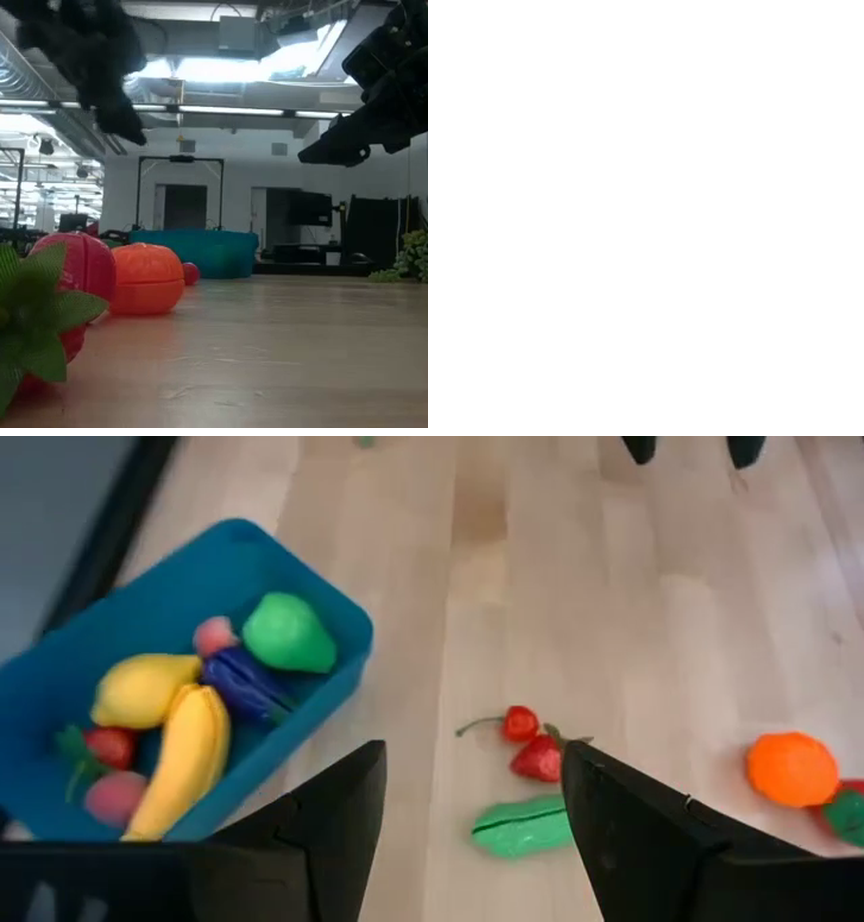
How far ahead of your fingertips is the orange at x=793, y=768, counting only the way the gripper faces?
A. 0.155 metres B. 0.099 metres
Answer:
A.
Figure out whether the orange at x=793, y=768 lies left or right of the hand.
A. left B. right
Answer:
B.
